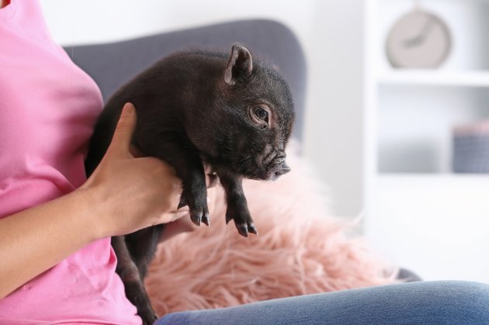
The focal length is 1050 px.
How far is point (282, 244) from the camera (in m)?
1.515
